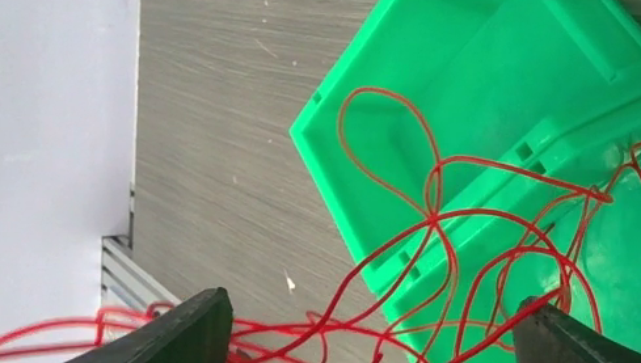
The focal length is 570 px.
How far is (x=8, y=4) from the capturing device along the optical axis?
0.692 meters

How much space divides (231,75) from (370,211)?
0.885ft

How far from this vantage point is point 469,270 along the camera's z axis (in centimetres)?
29.1

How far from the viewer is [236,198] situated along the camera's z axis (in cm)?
56.4

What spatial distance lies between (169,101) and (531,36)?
43.8 centimetres

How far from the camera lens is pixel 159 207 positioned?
0.693 metres

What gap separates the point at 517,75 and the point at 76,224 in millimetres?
662

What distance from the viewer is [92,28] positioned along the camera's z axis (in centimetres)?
75.2

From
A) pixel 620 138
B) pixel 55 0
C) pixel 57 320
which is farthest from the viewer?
pixel 57 320

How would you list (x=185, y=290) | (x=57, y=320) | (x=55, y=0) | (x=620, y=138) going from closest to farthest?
(x=620, y=138)
(x=185, y=290)
(x=55, y=0)
(x=57, y=320)

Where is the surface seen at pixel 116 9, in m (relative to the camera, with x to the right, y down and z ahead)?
(-0.252, -0.212, 0.763)

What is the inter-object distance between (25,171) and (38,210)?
0.054m

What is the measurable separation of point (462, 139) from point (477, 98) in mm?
27

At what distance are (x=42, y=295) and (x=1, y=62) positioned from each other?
30.7 centimetres

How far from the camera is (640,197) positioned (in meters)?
0.271

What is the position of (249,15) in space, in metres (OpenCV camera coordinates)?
(-0.060, -0.146, 0.529)

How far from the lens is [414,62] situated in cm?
34.0

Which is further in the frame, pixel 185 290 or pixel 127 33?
pixel 127 33

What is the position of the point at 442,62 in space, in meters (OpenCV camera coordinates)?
(0.076, -0.073, 0.353)

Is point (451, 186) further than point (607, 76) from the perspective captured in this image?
Yes

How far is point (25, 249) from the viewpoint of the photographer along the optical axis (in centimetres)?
77.1

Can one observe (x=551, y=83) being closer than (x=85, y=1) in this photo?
Yes

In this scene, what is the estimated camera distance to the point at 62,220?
0.789 metres
